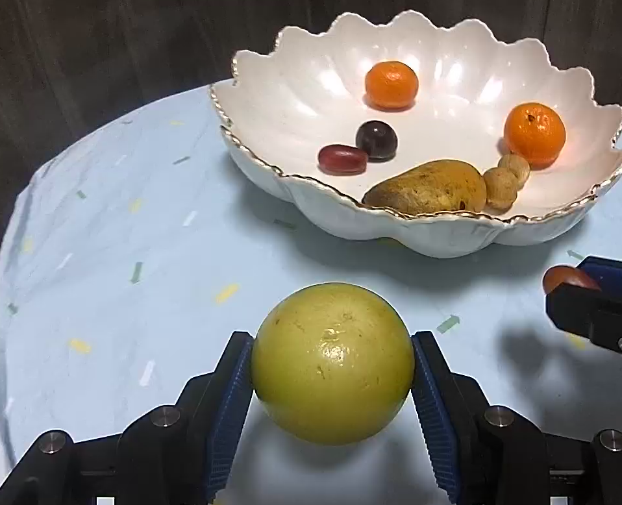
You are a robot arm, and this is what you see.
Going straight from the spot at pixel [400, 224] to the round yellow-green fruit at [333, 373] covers 0.09 m.
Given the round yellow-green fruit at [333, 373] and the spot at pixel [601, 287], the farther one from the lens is the spot at pixel [601, 287].
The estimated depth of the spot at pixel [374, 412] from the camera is 0.09 m.
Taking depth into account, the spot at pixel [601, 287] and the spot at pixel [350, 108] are 0.25 m apart.
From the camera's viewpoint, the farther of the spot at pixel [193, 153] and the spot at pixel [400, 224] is the spot at pixel [193, 153].
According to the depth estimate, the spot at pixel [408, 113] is 0.31 m from the camera.
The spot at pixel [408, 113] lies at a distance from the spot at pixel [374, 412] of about 0.28 m.
